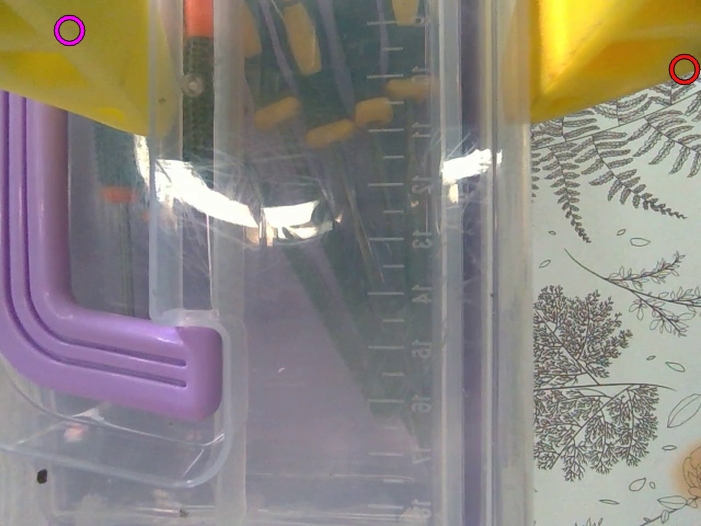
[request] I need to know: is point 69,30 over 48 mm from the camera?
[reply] Yes
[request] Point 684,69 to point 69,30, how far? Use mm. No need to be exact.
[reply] Around 96 mm
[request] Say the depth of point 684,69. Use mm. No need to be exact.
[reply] Around 69 mm
